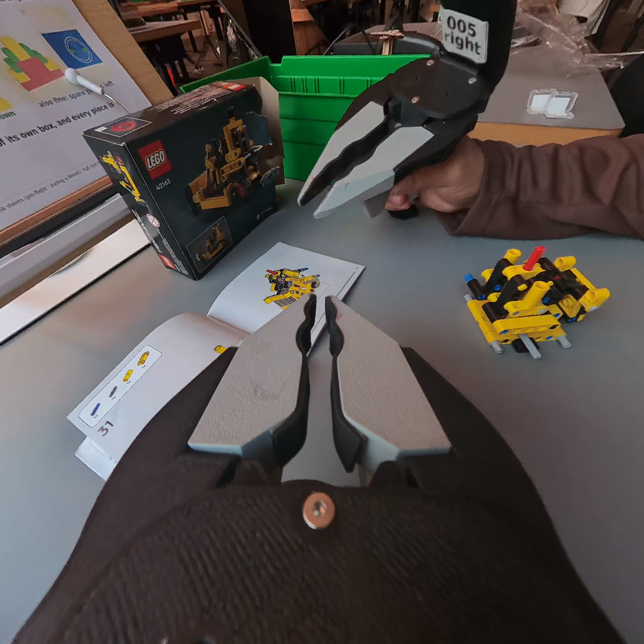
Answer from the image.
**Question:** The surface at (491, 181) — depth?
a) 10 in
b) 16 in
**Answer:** a) 10 in

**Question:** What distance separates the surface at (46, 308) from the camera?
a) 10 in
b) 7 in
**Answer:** a) 10 in

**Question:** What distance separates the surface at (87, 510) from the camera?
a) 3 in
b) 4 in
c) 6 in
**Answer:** c) 6 in

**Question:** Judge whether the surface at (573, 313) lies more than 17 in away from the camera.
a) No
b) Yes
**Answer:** a) No

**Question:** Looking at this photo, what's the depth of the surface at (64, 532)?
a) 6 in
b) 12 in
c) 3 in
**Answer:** a) 6 in

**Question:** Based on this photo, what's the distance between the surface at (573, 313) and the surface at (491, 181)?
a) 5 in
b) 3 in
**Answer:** a) 5 in

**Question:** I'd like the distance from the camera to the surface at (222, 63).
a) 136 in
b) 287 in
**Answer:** a) 136 in

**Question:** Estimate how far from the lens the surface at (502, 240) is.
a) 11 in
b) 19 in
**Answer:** a) 11 in

